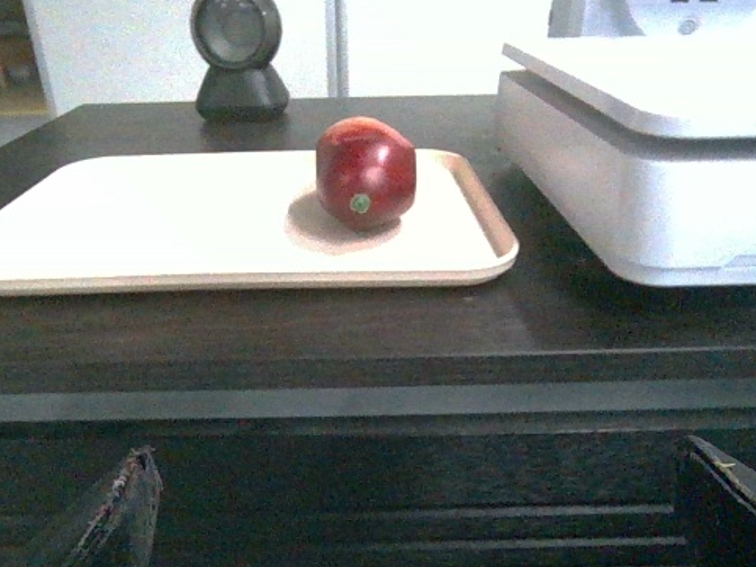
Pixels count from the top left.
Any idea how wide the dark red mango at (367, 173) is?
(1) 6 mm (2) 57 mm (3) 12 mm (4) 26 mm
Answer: (2)
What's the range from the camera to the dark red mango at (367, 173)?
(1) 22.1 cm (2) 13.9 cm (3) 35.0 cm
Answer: (3)
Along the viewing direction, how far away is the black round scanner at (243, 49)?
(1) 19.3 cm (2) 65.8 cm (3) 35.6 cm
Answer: (2)
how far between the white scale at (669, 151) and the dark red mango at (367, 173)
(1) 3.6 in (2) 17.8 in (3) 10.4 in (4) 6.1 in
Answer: (4)
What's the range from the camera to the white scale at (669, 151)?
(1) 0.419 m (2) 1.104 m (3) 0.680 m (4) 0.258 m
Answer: (4)
